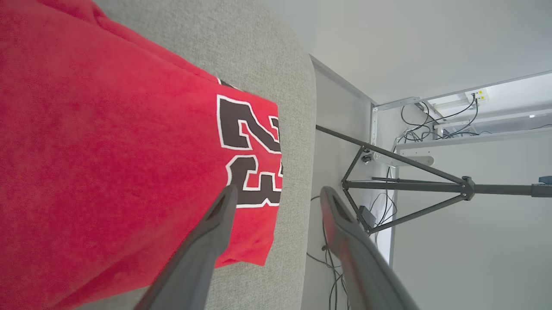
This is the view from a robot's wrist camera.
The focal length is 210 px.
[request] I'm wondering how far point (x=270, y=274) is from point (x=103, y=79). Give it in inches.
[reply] Estimated: 8.9 in.
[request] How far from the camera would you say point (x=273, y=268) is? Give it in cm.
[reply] Estimated at 23.2 cm.
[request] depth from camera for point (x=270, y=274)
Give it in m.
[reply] Point (x=270, y=274) sits about 0.230 m away.
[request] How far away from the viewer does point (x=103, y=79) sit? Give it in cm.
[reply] Roughly 12.4 cm.
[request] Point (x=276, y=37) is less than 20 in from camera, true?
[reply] yes
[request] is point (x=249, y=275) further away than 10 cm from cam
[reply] yes
